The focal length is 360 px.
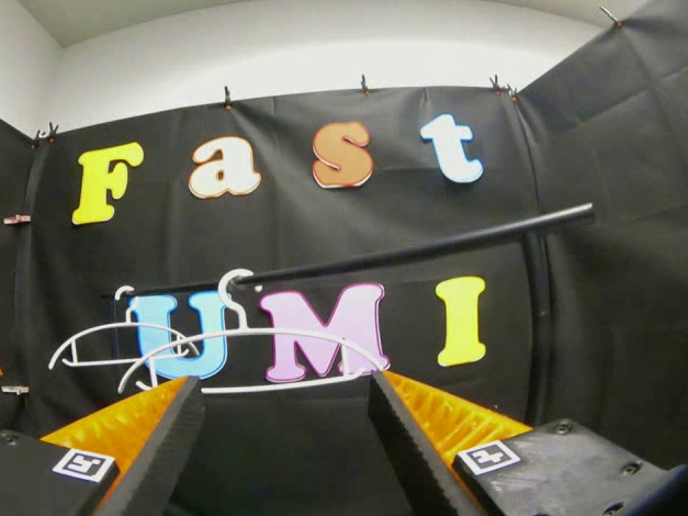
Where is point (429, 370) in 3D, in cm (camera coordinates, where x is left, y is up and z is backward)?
(-26.0, -37.4, -96.9)

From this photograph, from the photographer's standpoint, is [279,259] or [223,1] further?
[223,1]

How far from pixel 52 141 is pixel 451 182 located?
150.8 centimetres

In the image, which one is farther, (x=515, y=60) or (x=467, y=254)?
(x=515, y=60)

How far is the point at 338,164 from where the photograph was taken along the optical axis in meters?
1.057

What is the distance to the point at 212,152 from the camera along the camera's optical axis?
40.22 inches

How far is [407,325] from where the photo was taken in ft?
3.232

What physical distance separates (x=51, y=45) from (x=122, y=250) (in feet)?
6.416

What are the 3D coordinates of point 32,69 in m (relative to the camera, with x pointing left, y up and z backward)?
(1.797, 1.234, -1.154)

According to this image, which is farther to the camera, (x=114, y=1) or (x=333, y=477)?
(x=114, y=1)

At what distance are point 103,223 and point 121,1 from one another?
1.703 metres

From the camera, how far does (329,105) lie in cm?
109.8

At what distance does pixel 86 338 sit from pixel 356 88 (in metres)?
1.337

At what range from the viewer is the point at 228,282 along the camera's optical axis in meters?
0.455

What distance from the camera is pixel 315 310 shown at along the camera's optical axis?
3.141 ft

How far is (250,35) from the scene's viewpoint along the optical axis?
1.471m

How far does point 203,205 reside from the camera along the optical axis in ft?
3.232

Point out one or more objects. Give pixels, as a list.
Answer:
- rail (430, 253)
